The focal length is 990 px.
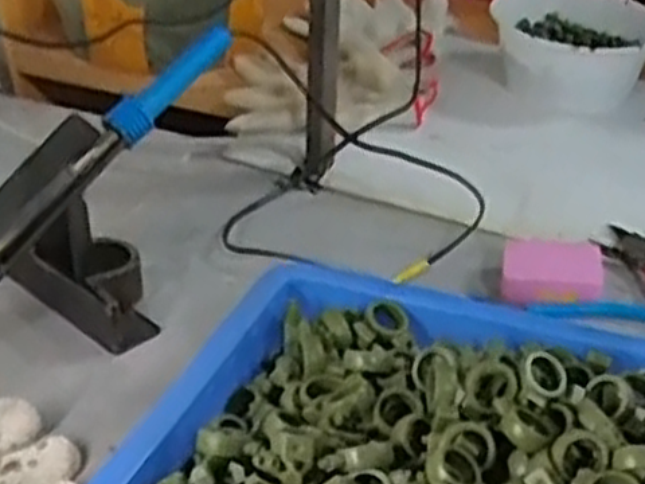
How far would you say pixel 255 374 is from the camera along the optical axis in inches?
23.12

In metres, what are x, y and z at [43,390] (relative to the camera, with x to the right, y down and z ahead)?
(-0.172, 0.094, 0.643)

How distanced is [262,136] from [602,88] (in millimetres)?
323

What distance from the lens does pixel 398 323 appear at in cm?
60.5

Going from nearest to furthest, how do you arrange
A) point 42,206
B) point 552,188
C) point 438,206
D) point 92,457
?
point 92,457
point 42,206
point 438,206
point 552,188

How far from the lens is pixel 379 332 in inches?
22.97

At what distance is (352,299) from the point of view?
61.7cm

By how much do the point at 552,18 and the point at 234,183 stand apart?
0.420 metres

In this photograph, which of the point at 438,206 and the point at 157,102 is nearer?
the point at 157,102

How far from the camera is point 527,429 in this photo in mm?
463

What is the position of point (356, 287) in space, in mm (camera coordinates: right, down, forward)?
(21, 28, 615)

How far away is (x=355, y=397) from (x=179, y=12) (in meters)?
0.649

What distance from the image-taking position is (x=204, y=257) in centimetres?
79.4

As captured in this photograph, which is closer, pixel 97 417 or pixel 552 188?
pixel 97 417

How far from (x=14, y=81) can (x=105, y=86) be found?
0.109 meters

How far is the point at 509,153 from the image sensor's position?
935mm

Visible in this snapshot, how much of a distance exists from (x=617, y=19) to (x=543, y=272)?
18.29 inches

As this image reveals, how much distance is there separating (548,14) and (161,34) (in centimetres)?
40.6

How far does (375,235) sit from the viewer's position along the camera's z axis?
2.722 ft

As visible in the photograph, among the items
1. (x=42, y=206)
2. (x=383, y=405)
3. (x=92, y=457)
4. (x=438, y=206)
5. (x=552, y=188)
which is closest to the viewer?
(x=383, y=405)

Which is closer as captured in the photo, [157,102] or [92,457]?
[92,457]

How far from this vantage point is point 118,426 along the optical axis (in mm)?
626

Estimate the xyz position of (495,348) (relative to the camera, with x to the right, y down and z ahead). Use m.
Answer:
(0.100, 0.062, 0.567)
